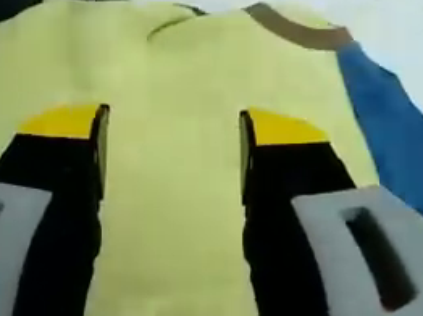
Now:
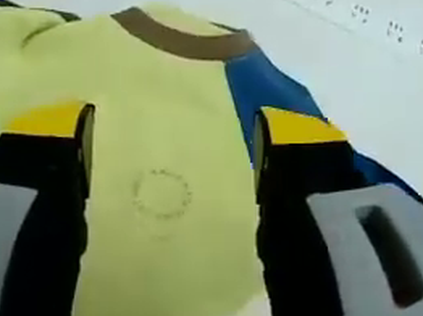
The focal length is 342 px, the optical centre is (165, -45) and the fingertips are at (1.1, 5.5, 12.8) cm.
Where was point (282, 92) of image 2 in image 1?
[378, 81]
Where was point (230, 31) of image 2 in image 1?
[334, 26]
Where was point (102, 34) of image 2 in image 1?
[236, 26]
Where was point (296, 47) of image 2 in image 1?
[384, 42]
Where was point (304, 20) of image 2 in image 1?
[387, 19]
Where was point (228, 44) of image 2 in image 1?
[335, 37]
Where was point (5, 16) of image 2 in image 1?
[128, 10]
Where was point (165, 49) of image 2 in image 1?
[291, 40]
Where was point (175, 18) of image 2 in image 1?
[296, 13]
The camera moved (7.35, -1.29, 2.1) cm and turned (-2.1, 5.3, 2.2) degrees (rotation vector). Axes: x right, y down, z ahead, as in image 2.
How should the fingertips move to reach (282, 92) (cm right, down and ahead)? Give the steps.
Match in image 1: (378, 81)
Lens distortion: too large to triangulate
Depth ≈ 21.6 cm
Right of the camera ≈ 8.1 cm
Down from the camera ≈ 9.7 cm
From the fingertips = (right, down, depth) - fingertips = (8.1, 9.7, 21.6) - (1.1, 5.5, 12.8) = (7.0, 4.2, 8.8) cm
Would closing now pinch that exact spot? no
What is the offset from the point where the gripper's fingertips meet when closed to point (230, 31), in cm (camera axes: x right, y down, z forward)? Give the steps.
Match in image 1: (334, 26)
Lens distortion: too large to triangulate
Depth ≈ 25.8 cm
Right of the camera ≈ 5.0 cm
Down from the camera ≈ 5.9 cm
From the fingertips = (right, down, depth) - fingertips = (5.0, 5.9, 25.8) - (1.1, 5.5, 12.8) = (3.9, 0.4, 13.0) cm
Would closing now pinch that exact spot? no
